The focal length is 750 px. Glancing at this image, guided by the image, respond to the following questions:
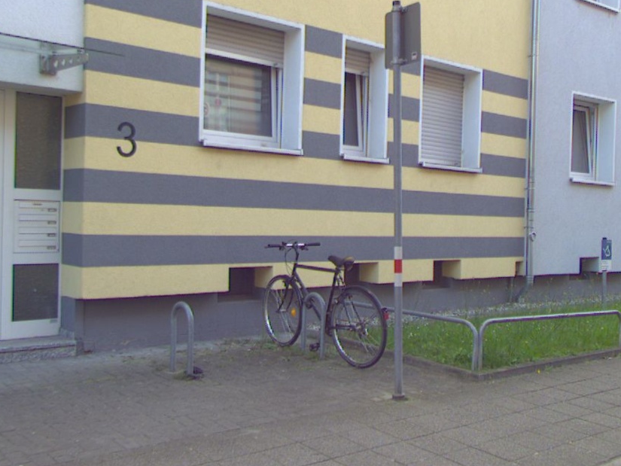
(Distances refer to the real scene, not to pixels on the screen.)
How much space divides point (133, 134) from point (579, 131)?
8.78 metres

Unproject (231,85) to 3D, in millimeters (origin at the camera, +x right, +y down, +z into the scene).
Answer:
(-862, -1547, 8108)

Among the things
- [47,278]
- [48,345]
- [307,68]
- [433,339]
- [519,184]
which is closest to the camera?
[48,345]

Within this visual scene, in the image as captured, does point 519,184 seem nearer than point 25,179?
No

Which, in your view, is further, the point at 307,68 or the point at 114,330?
the point at 307,68

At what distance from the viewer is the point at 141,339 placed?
23.3 ft

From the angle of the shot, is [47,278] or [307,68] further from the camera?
[307,68]

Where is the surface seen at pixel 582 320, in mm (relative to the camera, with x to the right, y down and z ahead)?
(3036, 936, 8302)

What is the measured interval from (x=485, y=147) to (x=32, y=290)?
626cm

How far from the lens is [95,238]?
21.6ft

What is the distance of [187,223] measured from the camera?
724 centimetres

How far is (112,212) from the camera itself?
265 inches

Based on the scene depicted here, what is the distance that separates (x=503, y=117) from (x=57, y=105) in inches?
242

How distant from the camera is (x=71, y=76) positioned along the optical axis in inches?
255

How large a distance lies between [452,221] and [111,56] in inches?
199

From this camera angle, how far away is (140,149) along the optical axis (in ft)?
22.6

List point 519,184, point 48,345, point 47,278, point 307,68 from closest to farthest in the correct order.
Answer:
point 48,345 → point 47,278 → point 307,68 → point 519,184

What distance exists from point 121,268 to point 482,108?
5.62 meters

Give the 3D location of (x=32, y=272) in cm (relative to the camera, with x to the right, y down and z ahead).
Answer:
(-250, 35, 675)

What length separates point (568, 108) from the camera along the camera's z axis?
452 inches

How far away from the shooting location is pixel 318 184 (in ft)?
27.1

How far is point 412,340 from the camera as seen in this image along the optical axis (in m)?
7.42

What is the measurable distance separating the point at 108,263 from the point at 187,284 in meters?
0.87
